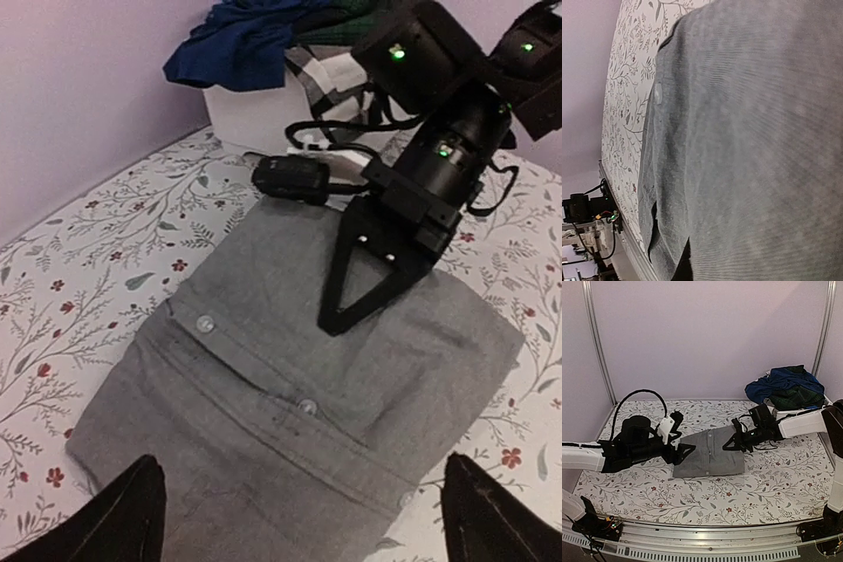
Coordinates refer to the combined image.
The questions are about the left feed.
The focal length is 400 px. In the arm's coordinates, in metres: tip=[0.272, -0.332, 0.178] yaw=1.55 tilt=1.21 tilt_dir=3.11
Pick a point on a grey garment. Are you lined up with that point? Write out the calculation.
Grey garment: at (282, 410)
Where the gripper would land, going straight down: (300, 538)
Gap right in the image ≈ -0.011 m
Gap up in the image ≈ 0.080 m
Image right, in the arm's axes = (cos(yaw), sin(yaw)) = (cos(1.55), sin(1.55)) = (0.021, 1.000)
Image up, in the arm's axes = (-sin(yaw), cos(yaw)) = (-1.000, 0.021)
Move = gap right × image right + gap up × image up = -0.011 × (0.021, 1.000) + 0.080 × (-1.000, 0.021) = (-0.080, -0.009) m
Target = tip + move = (0.272, -0.332) + (-0.080, -0.009) = (0.192, -0.341) m
Distance to move = √((-0.080)² + (-0.009)²) = 0.081 m
Lined up (within 0.02 m)? 0.081 ≥ 0.02, so no
